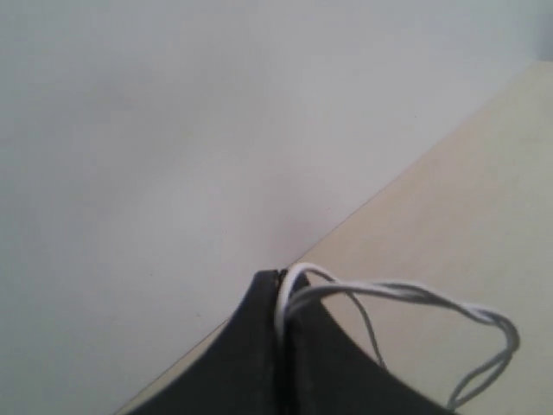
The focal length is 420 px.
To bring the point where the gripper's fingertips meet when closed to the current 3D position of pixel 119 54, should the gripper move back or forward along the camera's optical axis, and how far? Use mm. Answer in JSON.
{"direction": "forward", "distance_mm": 302}

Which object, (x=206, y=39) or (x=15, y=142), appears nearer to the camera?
(x=15, y=142)

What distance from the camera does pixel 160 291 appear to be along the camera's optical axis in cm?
54.3

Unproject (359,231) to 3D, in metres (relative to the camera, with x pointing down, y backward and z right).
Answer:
(0.068, -0.664, 0.131)

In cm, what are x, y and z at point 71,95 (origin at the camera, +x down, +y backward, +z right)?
(-8.8, -41.0, -19.5)

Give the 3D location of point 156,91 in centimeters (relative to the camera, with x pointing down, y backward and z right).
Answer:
(-10.3, -45.3, -12.6)

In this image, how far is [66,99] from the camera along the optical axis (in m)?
0.408

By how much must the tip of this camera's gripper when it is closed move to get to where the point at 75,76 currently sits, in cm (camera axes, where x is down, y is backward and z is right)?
(-13.8, -28.7, -19.1)

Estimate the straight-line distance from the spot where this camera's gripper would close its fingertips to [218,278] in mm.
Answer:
484

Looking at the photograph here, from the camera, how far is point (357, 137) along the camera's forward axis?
63.9 centimetres

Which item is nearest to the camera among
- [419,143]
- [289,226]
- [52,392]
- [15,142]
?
[15,142]

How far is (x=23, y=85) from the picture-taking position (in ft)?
1.265

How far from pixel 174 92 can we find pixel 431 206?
0.414 m

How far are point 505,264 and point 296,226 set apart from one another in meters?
0.275

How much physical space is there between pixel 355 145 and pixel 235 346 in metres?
0.587

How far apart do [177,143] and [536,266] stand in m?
0.445

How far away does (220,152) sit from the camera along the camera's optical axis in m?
0.521

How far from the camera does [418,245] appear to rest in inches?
23.58

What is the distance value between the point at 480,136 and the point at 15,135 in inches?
26.63

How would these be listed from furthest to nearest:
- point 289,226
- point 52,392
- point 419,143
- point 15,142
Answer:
point 419,143, point 289,226, point 52,392, point 15,142

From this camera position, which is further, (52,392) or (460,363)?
(52,392)

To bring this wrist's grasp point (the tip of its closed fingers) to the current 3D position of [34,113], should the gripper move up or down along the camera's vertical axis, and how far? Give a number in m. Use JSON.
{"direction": "up", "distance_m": 0.101}

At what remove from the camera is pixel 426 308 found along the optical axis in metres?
0.520

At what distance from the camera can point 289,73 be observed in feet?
1.759

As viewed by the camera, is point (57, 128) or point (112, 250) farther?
point (112, 250)

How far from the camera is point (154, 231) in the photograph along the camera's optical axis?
1.669ft

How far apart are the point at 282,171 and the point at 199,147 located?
0.133 m
